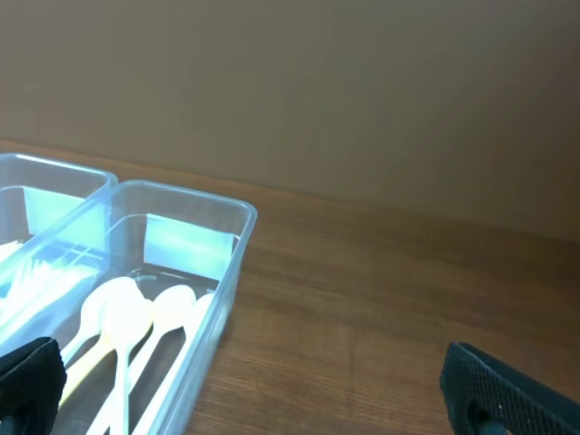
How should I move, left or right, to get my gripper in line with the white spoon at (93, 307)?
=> Easy: left.
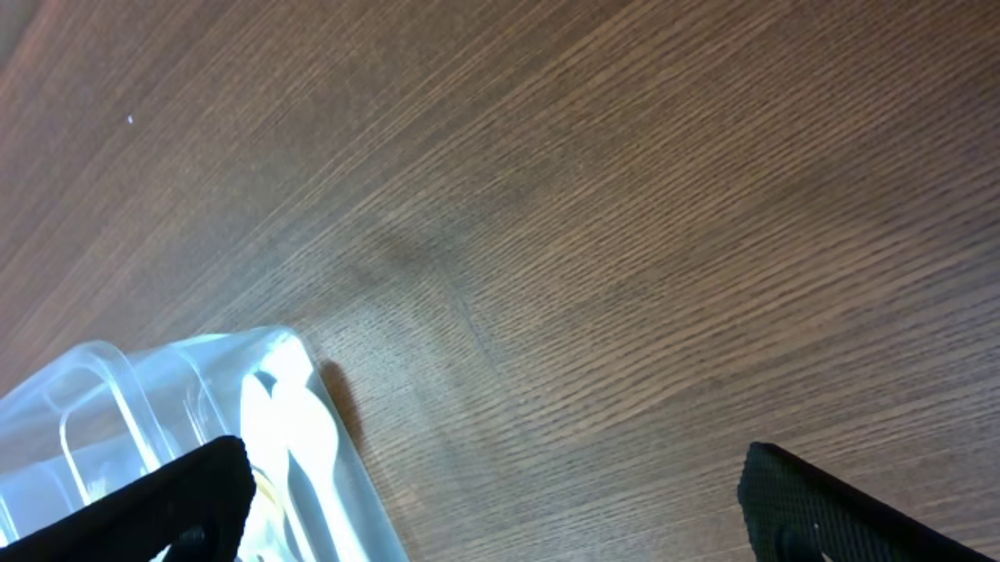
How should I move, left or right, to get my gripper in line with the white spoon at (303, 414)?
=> Easy: left.
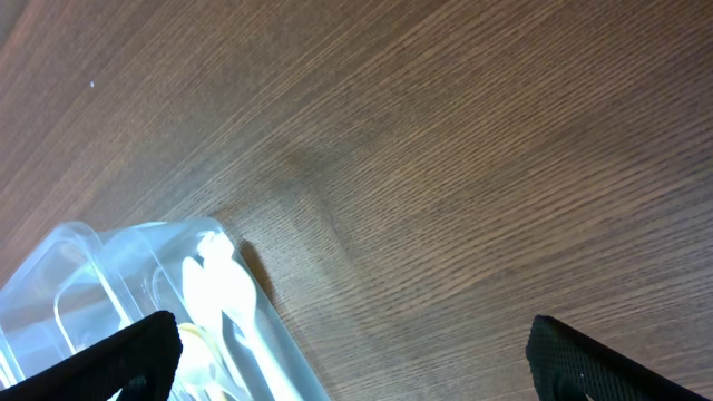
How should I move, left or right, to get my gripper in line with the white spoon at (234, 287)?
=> Easy: left.
